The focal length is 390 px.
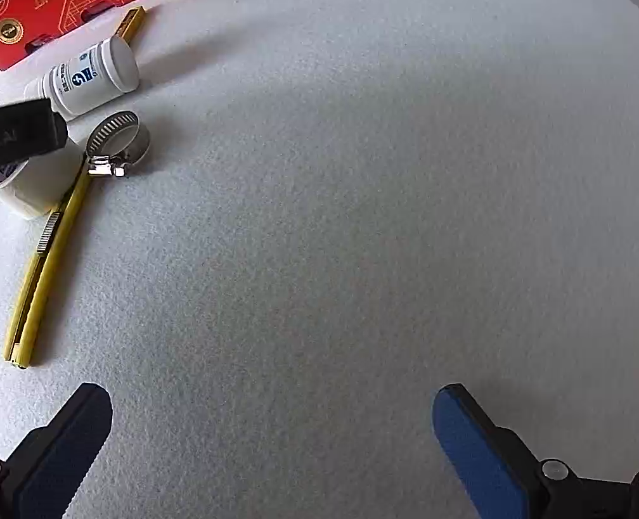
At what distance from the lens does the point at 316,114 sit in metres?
0.17

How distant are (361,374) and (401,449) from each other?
0.03m

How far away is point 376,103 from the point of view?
6.69 inches

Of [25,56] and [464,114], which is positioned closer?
[464,114]

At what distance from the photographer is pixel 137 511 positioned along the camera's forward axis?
0.11m

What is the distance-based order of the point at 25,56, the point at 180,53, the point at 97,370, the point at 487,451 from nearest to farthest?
the point at 487,451, the point at 97,370, the point at 180,53, the point at 25,56

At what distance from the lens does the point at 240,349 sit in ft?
0.43

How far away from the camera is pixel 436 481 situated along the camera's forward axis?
0.342 feet

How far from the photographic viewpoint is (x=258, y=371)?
126 mm

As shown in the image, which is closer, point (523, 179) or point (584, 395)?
point (584, 395)

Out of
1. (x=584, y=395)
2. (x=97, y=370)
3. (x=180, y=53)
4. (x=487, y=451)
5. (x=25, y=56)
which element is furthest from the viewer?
(x=25, y=56)

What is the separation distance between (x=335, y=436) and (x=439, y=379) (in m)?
0.04

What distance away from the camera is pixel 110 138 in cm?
17.2

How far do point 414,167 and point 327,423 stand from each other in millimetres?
102

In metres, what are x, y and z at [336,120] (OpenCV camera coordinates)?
(0.009, -0.062, 0.168)

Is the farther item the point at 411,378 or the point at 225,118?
the point at 225,118

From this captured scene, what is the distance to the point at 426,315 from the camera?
0.13m

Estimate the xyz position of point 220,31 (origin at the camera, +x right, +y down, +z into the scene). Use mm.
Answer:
(-60, -150, 218)

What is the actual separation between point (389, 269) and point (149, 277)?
0.09 m

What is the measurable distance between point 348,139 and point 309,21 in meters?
0.11

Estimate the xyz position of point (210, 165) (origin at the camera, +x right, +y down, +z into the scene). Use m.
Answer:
(-0.048, -0.043, 0.168)

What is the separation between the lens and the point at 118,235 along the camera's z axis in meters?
0.16

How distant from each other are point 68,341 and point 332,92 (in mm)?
166
